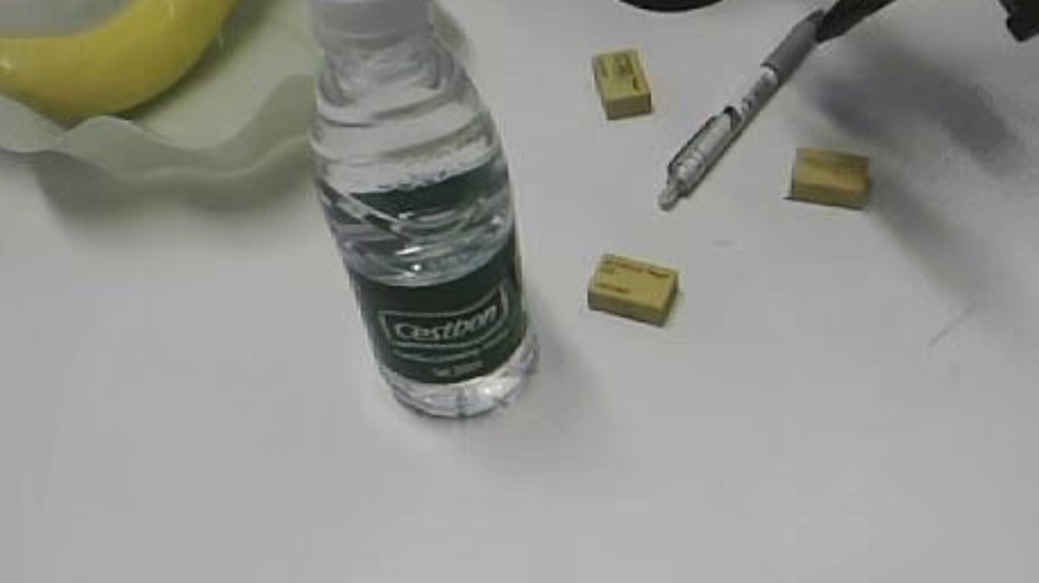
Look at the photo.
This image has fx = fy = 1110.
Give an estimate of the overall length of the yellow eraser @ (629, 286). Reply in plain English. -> End to end, the yellow eraser @ (629, 286) spans about 33 millimeters.
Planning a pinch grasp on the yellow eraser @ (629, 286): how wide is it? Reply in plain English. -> The yellow eraser @ (629, 286) is approximately 23 millimeters in width.
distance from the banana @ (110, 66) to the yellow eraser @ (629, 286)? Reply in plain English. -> Taking depth into account, the banana @ (110, 66) and the yellow eraser @ (629, 286) are 250 millimeters apart.
